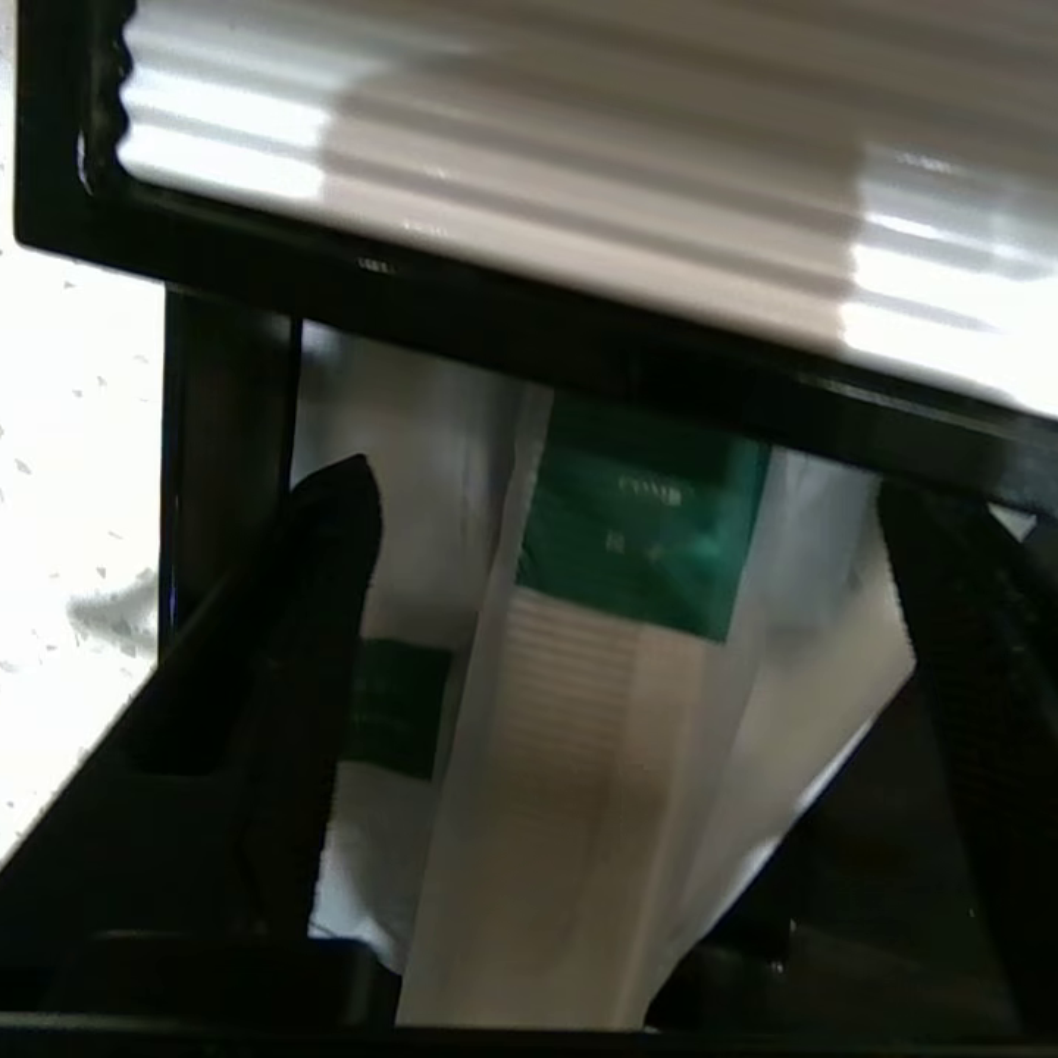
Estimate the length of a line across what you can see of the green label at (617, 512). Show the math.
True span ≈ 2.7 cm
Edges: (534, 492), (749, 544)
Span in the image = sqrt((749 - 534)^2 + (544 - 492)^2) = 221 px
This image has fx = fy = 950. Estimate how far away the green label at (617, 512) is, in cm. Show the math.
Distance from the camera = focal length * true span / span in the image = 950 * 2.7 / 221 = 11.6 cm
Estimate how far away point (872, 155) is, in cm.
8.2
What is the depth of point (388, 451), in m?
0.143
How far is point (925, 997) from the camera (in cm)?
18.4
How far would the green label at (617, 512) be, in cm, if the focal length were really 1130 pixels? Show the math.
Distance from the camera = focal length * true span / span in the image = 1130 * 2.7 / 221 = 13.8 cm
